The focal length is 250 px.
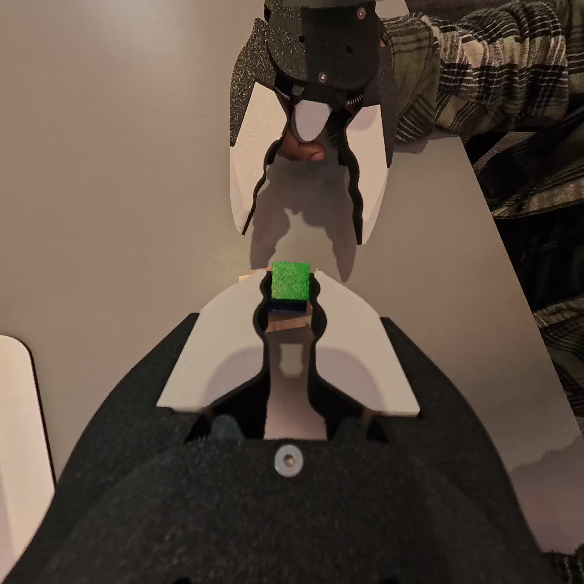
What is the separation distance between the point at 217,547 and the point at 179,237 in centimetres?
26.2

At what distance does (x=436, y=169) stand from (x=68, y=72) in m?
0.44

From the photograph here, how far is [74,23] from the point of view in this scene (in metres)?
0.28

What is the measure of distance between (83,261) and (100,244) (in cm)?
2.3

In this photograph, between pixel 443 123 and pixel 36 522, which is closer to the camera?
pixel 36 522

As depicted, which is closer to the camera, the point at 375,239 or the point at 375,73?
the point at 375,73

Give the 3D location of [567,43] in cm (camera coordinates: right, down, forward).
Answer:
(29.0, -26.2, 25.8)

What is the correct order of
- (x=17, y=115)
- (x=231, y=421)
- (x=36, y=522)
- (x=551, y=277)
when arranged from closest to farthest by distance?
(x=231, y=421) → (x=36, y=522) → (x=17, y=115) → (x=551, y=277)

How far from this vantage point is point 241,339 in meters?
0.08

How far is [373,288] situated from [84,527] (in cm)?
26.8

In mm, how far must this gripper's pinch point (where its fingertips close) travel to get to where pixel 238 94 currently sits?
118

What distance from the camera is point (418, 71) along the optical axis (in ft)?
0.75

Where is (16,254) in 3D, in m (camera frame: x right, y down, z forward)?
(-0.266, -0.036, 0.237)

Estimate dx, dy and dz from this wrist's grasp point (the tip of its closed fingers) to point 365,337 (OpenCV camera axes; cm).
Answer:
(2.6, 2.6, -5.9)

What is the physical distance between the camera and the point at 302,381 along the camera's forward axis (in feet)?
0.82

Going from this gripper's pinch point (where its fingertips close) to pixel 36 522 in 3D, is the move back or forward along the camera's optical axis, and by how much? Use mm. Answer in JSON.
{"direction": "forward", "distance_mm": 62}

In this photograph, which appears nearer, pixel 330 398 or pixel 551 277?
pixel 330 398

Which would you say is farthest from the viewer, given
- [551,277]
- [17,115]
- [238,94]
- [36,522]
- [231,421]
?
[551,277]

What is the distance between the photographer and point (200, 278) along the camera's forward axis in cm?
25.4

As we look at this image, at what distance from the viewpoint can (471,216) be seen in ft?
0.99

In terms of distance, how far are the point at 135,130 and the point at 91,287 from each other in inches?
6.97

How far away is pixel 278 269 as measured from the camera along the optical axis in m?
0.13

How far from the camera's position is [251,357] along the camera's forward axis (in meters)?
0.08

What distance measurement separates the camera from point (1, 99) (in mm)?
256

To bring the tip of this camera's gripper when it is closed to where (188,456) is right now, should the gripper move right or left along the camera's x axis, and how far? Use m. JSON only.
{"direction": "left", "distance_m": 0.020}

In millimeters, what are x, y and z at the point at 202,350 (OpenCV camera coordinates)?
(-29, 19, 78)

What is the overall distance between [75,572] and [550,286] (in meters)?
0.47
